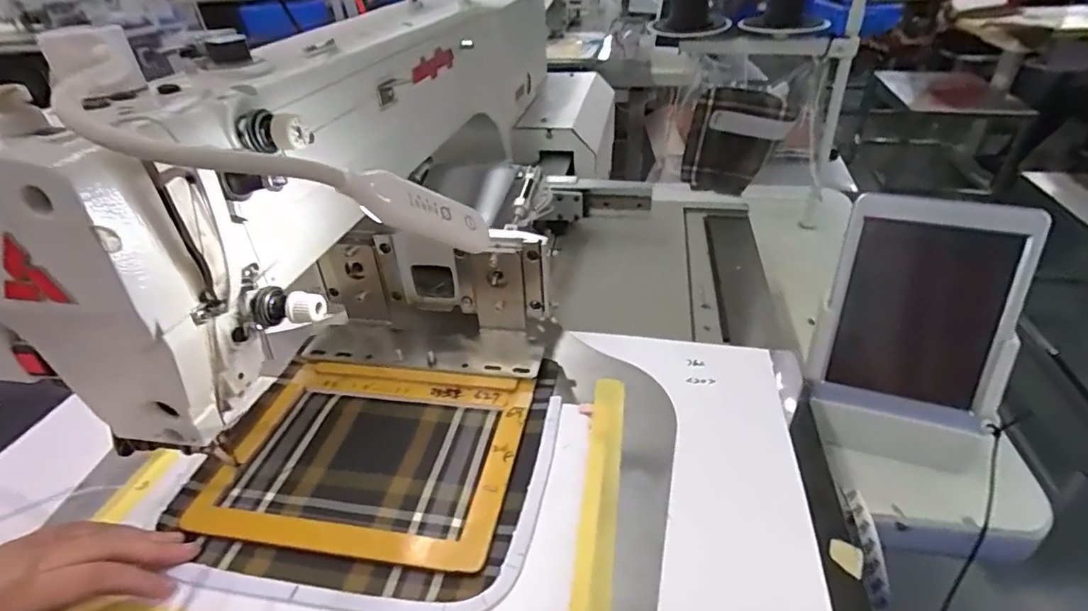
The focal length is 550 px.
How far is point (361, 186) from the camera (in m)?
0.234
